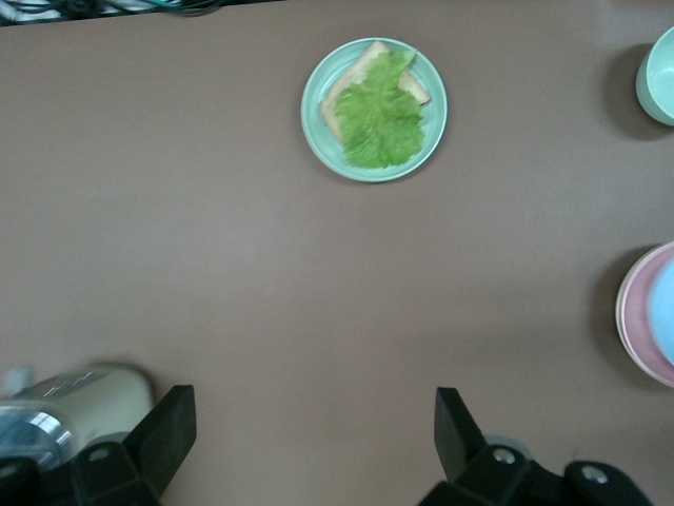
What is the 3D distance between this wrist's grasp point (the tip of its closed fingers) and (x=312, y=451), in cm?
47.9

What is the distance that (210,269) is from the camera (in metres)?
0.594

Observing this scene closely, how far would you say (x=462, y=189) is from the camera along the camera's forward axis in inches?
22.76

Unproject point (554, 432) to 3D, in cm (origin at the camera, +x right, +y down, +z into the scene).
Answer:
(30.4, 24.9, 57.5)

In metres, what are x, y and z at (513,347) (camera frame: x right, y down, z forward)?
(0.246, 0.127, 0.577)

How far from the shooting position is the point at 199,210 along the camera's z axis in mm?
594

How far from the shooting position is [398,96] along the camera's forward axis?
1.807 feet

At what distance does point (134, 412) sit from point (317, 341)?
0.871 ft

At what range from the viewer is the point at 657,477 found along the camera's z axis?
0.569 metres

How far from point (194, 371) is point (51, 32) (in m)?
0.545

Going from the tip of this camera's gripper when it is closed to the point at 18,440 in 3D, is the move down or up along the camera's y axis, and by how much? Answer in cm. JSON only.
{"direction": "down", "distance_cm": 13.2}

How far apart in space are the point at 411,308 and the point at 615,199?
12.81 inches

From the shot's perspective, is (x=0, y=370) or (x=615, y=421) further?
(x=0, y=370)

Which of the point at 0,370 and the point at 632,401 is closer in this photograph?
the point at 632,401

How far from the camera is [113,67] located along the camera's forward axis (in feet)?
1.962

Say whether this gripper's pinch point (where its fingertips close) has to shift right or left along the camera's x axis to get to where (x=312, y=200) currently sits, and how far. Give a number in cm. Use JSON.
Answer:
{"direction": "left", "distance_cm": 3.0}

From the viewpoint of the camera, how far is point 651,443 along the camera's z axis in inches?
22.43

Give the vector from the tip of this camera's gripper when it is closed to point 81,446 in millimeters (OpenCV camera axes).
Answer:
(-277, 147, 284)

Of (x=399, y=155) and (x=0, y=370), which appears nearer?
(x=399, y=155)

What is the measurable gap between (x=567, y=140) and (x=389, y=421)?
0.471 m

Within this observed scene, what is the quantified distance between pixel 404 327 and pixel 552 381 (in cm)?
22.2

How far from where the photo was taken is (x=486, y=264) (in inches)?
22.74

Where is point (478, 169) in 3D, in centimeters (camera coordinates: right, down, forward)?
(19.6, -12.5, 57.7)

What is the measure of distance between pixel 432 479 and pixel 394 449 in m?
0.069

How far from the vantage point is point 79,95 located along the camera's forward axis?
600 mm
